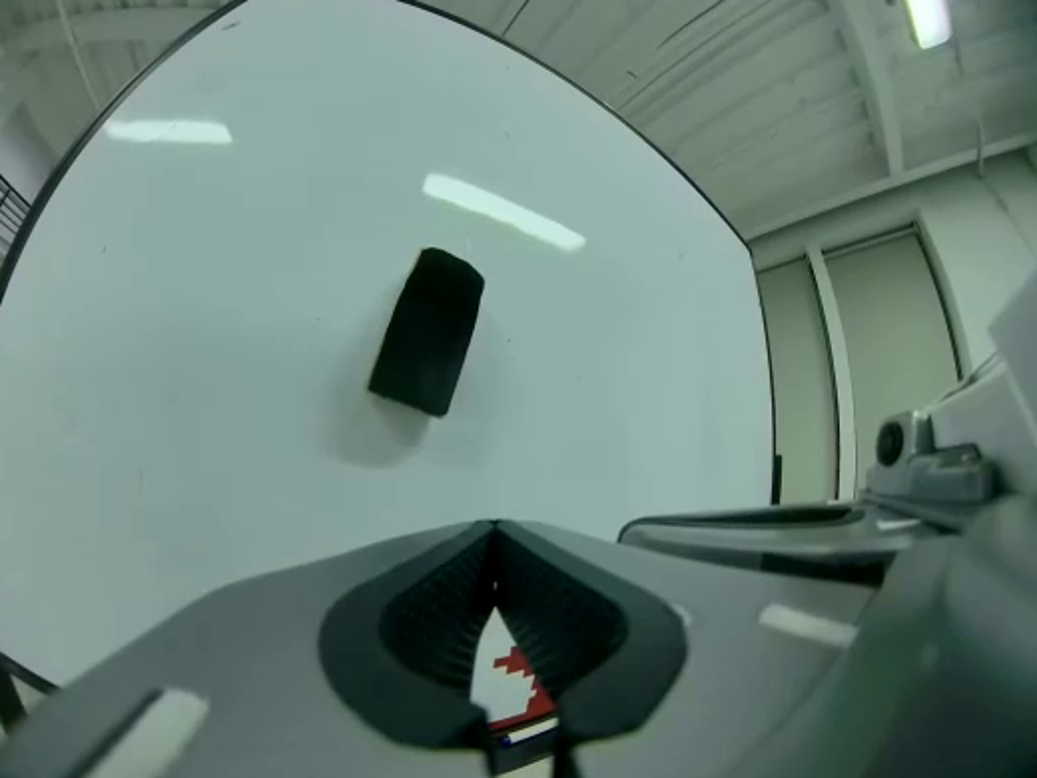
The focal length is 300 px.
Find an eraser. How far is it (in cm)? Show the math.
Pixel: (427, 332)
Opposite edges: (406, 403), (455, 255)
Apparent span = √((455 − 406)² + (403 − 255)²) = 156 px
Real span ≈ 10.9 cm
Distance = focal length × real span ÷ apparent span = 300 × 10.9 ÷ 156 = 21.0 cm
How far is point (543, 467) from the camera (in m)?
0.241
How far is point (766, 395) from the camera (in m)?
0.525
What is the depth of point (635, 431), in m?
0.301
